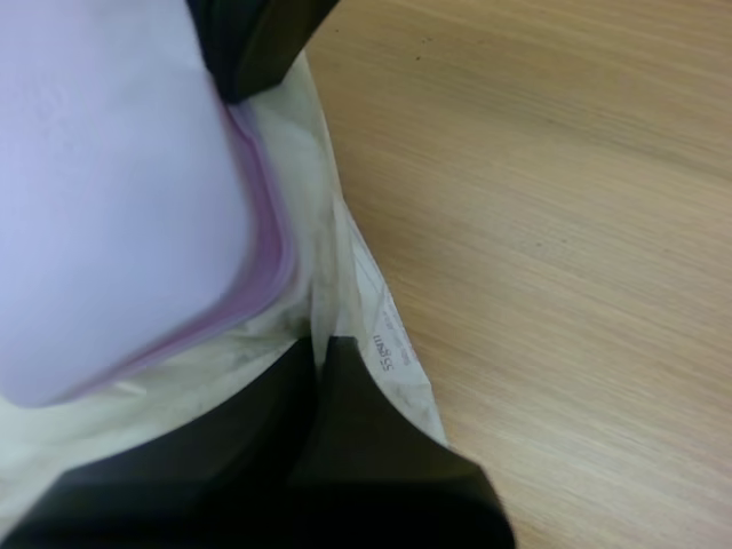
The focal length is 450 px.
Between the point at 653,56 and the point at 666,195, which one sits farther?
the point at 653,56

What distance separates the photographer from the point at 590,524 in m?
0.129

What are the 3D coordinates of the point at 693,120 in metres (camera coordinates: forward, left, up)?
(0.182, -0.132, 0.063)

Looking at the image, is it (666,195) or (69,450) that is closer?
(69,450)

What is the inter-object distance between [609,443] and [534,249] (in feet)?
0.224

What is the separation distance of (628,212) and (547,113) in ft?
0.174

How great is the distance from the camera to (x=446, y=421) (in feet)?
0.463

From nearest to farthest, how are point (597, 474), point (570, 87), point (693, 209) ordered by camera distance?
point (597, 474), point (693, 209), point (570, 87)

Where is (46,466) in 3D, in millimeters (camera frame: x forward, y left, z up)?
(147, 109, -64)

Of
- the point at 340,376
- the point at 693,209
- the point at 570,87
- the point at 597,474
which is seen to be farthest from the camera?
the point at 570,87

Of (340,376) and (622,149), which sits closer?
(340,376)

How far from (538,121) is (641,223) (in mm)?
58

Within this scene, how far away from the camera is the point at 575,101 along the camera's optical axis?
0.188 meters

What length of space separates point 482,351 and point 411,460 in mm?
94

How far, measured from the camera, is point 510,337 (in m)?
0.151

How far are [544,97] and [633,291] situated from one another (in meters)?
0.090

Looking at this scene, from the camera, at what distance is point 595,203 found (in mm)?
169

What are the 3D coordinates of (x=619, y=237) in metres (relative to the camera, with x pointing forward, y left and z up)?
(0.163, -0.091, 0.013)

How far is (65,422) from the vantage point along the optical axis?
0.151m

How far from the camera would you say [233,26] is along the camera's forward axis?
8.3 centimetres

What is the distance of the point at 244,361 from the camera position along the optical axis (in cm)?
14.6

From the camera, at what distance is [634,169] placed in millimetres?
174
